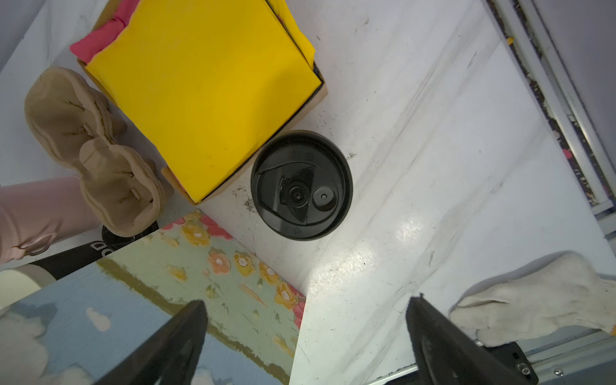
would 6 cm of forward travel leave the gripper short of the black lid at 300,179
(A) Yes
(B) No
A
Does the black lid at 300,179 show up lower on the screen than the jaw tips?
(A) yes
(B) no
B
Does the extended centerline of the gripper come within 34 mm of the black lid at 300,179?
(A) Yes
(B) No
A
